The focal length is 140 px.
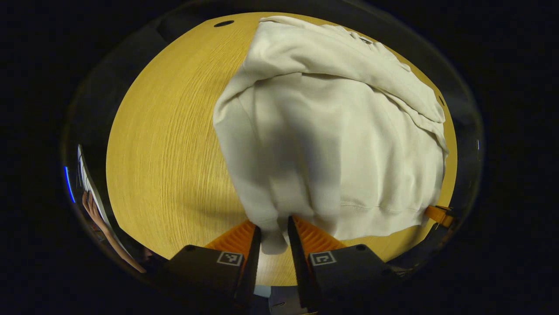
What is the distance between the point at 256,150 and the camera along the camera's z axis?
0.130 meters

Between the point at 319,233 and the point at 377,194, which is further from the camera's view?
the point at 377,194

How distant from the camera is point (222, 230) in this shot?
0.465ft

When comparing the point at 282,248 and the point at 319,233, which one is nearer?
the point at 319,233

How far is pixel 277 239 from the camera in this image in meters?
0.130

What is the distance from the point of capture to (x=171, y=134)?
0.436 feet

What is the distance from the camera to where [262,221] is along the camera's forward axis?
12.3cm

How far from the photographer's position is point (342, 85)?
0.125 m

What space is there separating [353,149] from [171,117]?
222mm

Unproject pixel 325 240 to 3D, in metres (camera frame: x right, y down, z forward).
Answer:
(0.037, 0.072, 0.090)

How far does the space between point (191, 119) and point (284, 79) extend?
116 millimetres

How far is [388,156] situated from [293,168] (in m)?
0.125

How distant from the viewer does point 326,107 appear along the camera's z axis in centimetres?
12.5

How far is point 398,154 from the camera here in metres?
0.130

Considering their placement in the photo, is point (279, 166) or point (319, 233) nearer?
point (319, 233)

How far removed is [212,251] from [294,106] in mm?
149

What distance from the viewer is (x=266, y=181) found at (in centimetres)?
13.2

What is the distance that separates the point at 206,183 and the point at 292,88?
147 mm

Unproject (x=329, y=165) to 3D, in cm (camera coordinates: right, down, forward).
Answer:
(4.8, 0.5, 12.5)

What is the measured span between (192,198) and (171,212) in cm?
5.2

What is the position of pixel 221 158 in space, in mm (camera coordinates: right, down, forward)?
(-60, -4, 139)
